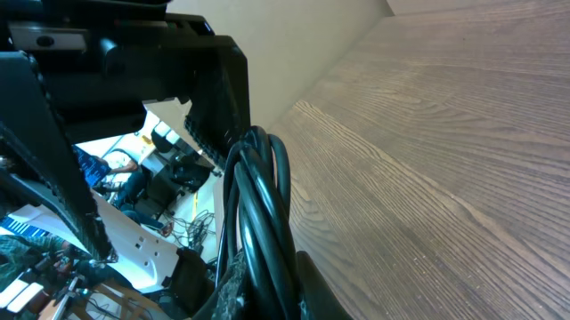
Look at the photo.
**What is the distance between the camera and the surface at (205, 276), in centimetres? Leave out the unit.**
47.0

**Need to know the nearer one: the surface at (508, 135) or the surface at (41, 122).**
surface at (41, 122)

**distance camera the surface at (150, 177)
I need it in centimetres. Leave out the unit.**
344.5

